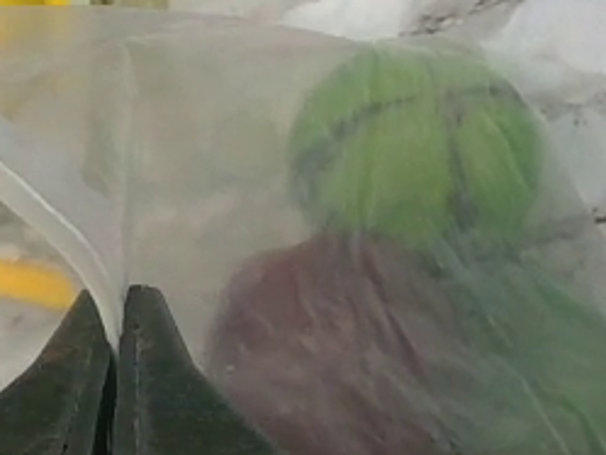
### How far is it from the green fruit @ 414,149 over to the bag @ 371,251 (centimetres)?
About 4.3 centimetres.

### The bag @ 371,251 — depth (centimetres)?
About 33.5 centimetres.

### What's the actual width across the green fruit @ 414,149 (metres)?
About 0.089 metres.

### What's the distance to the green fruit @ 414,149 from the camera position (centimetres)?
About 34.8 centimetres.

